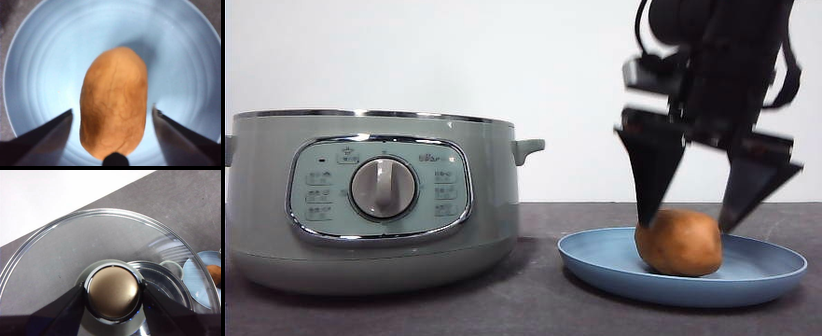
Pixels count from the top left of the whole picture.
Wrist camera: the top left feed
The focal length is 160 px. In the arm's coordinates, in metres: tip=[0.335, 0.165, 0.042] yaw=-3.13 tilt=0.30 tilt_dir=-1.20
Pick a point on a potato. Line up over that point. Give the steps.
Potato: pixel (114, 118)
Where the gripper would land: (113, 112)
Offset right in the picture ≈ 0.004 m
Offset up in the picture ≈ 0.005 m (measured parallel to the ground, though from here the point appears below the landing spot)
Picture right, in the arm's axes = (cos(yaw), sin(yaw)) = (cos(-3.13), sin(-3.13)) = (-1.000, -0.012)
Picture up, in the arm's axes = (-sin(yaw), cos(yaw)) = (0.012, -1.000)
Move = offset right * picture right + offset up * picture up = 0.004 * (-1.000, -0.012) + 0.005 * (0.012, -1.000) = (-0.004, -0.005) m
New position = tip + move = (0.335, 0.165) + (-0.004, -0.005) = (0.331, 0.160) m
Distance to move = sqrt((-0.004)^2 + (-0.005)^2) = 0.006 m
Already lined up (within 0.02 m)? 0.006 < 0.02, so yes
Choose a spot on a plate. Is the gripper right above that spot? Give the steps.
Plate: pixel (41, 69)
Where the gripper would land: (113, 112)
Offset right in the picture ≈ -0.075 m
Offset up in the picture ≈ 0.036 m
Picture right, in the arm's axes = (cos(yaw), sin(yaw)) = (cos(-3.13), sin(-3.13)) = (-1.000, -0.012)
Picture up, in the arm's axes = (-sin(yaw), cos(yaw)) = (0.012, -1.000)
Move = offset right * picture right + offset up * picture up = -0.075 * (-1.000, -0.012) + 0.036 * (0.012, -1.000) = (0.075, -0.035) m
New position = tip + move = (0.335, 0.165) + (0.075, -0.035) = (0.410, 0.130) m
Distance to move = sqrt(0.075^2 + (-0.035)^2) = 0.083 m
Lined up (within 0.02 m)? 0.083 >= 0.02, so no
